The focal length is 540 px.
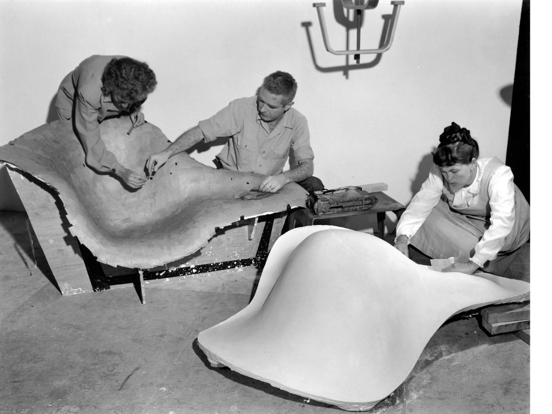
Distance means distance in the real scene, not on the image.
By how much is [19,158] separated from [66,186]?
29cm

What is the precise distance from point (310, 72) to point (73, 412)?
2.62 metres

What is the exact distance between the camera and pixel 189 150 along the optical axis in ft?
13.2

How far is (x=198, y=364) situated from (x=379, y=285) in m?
0.97

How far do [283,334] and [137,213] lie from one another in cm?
161

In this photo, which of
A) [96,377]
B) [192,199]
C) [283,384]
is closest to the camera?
[283,384]

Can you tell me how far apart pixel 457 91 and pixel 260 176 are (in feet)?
5.20

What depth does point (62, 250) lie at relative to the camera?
3.19 meters

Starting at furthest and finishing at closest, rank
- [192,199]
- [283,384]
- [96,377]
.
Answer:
[192,199]
[96,377]
[283,384]

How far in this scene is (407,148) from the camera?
4.08 metres

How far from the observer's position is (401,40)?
3804 mm

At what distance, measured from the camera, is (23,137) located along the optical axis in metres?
3.17

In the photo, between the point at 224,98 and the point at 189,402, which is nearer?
the point at 189,402

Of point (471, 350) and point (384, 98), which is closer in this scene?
point (471, 350)

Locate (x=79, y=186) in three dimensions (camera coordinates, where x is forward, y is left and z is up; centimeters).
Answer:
(333, 121, 12)

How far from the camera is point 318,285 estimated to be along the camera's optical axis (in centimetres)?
236

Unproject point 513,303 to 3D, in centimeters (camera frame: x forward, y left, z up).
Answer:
(285, -123, -50)

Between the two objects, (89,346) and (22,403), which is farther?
(89,346)

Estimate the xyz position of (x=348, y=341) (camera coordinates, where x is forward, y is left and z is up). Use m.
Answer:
(2.25, -0.30, -0.55)

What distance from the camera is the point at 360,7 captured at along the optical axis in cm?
354

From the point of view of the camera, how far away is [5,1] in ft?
12.6

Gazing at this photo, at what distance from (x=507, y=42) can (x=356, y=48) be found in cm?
108

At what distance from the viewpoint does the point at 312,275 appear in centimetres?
240
